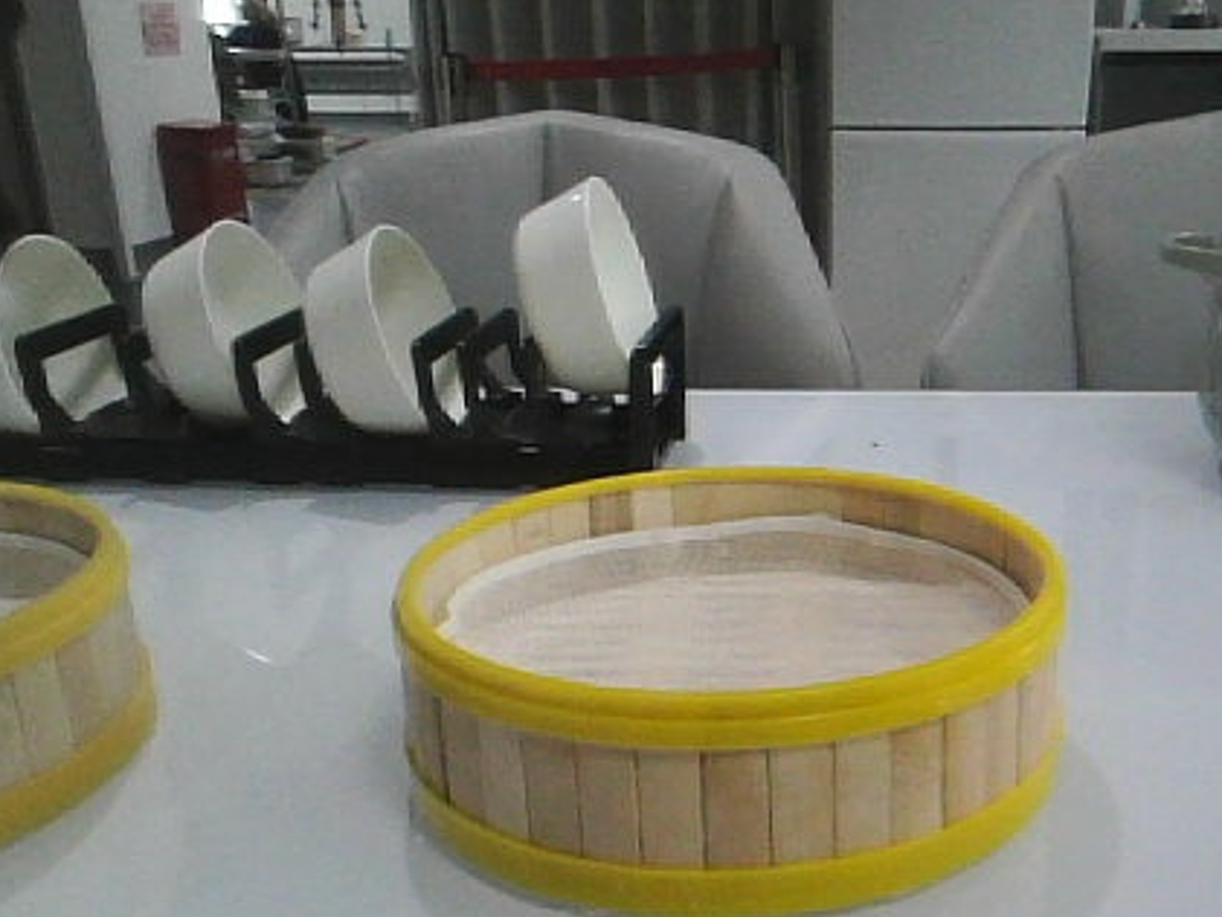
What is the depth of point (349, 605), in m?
0.628
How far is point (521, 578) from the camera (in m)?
0.534
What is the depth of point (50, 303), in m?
0.833
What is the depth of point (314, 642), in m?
0.591
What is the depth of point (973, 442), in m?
0.855
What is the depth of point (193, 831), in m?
0.456
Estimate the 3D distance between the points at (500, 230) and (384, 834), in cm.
75.9
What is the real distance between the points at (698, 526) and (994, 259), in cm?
57.2
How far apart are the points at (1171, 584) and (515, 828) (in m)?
0.348
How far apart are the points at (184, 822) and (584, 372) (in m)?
0.359
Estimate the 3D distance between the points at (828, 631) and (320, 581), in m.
0.273
